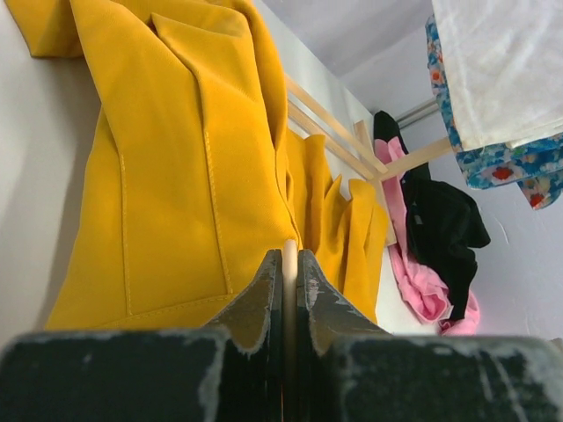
Input: the surface at (383, 338) vs the surface at (221, 170), which is further away
Output: The surface at (221, 170) is the more distant one.
Input: The surface at (36, 25) further away than the surface at (203, 215)? Return a boolean.
Output: true
Input: Of the surface at (92, 123) and the surface at (231, 322), which is a longer way from the camera?
Output: The more distant is the surface at (92, 123).
Input: Checking: how far is the surface at (44, 28) from my camera right now in cm?
Output: It's 26.1 centimeters away.
